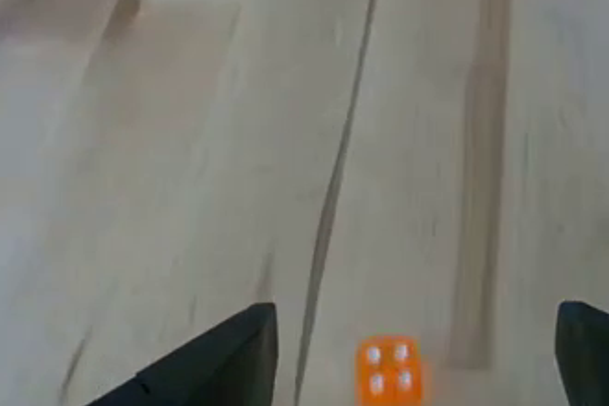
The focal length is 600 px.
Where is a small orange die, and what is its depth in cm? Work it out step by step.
Pixel: (388, 362)
Edges: (357, 374), (423, 374)
Apparent size = 423 - 357 = 66 px
True size ≈ 1.5 cm
Distance = focal length × true size / apparent size = 600 × 1.5 / 66 = 13.6 cm
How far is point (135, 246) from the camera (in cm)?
15.9
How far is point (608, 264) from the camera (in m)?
0.151
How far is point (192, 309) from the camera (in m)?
0.150
